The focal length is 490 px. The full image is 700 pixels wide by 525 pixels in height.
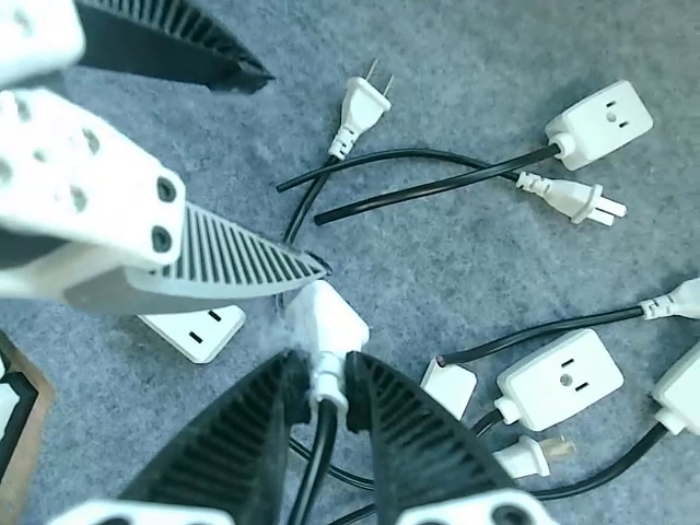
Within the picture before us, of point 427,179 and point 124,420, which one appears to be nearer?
point 124,420

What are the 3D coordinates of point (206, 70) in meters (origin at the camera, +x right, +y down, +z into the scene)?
(-0.043, -0.053, 0.137)

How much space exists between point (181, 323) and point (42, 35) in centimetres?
13.7

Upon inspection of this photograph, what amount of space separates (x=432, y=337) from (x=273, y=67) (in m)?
0.158

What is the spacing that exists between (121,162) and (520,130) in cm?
21.6

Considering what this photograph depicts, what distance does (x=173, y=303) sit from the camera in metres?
0.114

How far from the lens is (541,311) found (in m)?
0.246

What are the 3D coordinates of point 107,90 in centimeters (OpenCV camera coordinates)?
(-12.4, -8.4, 24.1)

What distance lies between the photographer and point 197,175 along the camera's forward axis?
0.239 metres

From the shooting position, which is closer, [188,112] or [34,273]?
[34,273]

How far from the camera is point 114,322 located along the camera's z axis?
0.224 meters

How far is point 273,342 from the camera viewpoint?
0.755 ft

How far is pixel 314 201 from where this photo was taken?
0.798ft

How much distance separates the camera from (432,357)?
0.776 ft

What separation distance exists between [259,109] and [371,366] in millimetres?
173

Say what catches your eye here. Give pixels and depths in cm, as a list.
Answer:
- white connector [325,316]: 13.3 cm
- loose plug [364,108]: 24.1 cm

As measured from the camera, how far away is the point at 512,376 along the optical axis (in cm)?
22.2

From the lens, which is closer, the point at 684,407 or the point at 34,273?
the point at 34,273
